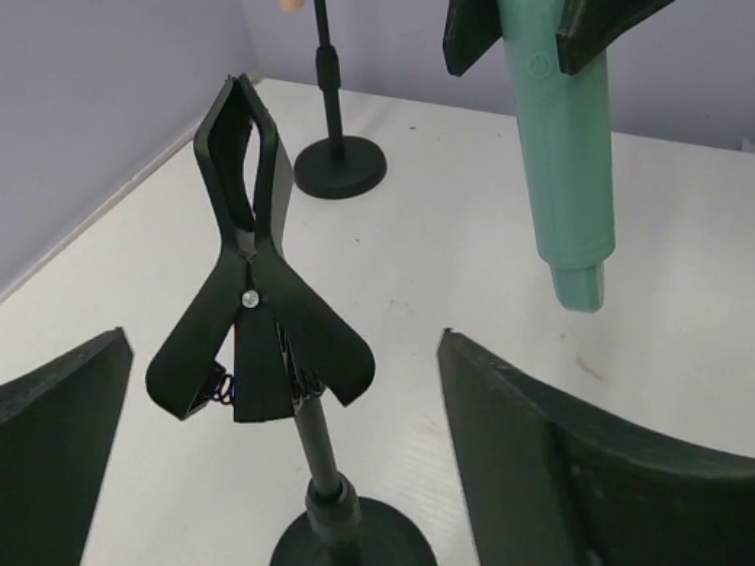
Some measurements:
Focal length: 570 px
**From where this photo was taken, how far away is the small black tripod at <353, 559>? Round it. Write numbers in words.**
thirty-one centimetres

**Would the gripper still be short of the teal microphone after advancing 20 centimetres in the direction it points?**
nope

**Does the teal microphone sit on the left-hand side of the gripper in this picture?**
nope

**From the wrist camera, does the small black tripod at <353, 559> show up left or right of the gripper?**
right

